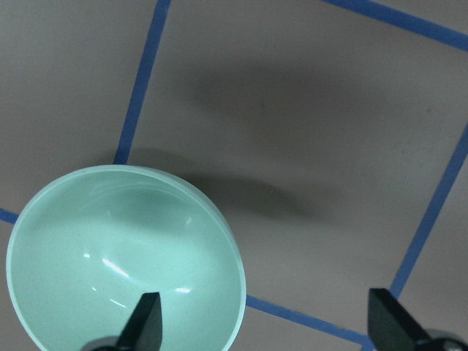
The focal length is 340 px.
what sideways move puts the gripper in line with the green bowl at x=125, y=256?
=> left: 9.9 centimeters
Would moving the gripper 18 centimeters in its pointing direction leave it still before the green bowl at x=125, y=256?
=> nope
